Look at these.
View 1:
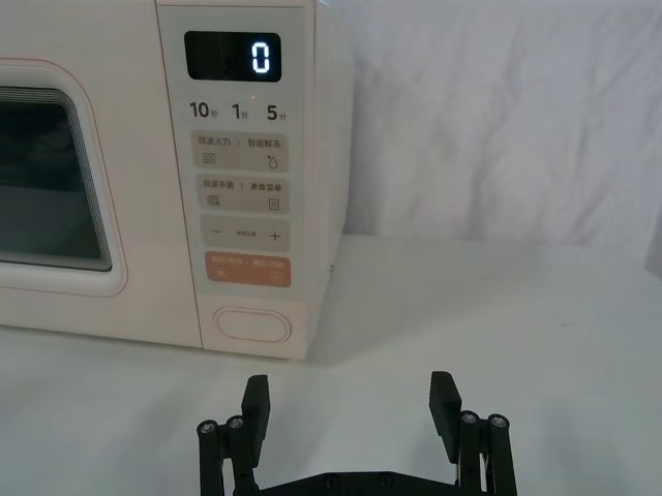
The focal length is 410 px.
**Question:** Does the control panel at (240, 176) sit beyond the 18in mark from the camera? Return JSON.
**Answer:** {"result": false}

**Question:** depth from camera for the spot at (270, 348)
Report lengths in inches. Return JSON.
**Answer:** {"result_in": 11.9}

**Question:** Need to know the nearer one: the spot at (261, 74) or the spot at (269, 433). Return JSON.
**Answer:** {"result": "spot at (261, 74)"}

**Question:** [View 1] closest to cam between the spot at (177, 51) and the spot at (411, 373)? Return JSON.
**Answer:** {"result": "spot at (177, 51)"}

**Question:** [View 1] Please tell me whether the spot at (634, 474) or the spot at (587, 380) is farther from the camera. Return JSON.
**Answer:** {"result": "spot at (587, 380)"}

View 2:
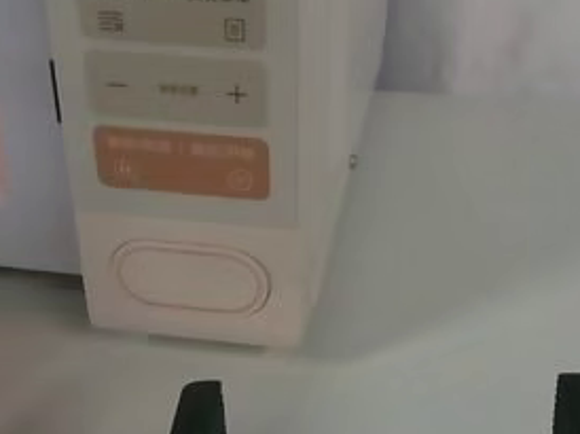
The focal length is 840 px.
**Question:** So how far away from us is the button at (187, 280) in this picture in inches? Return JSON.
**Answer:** {"result_in": 11.9}

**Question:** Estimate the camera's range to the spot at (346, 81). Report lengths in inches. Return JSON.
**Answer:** {"result_in": 13.6}

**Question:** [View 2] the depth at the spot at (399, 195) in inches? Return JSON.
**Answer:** {"result_in": 16.8}

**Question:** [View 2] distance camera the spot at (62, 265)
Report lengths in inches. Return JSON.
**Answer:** {"result_in": 13.5}

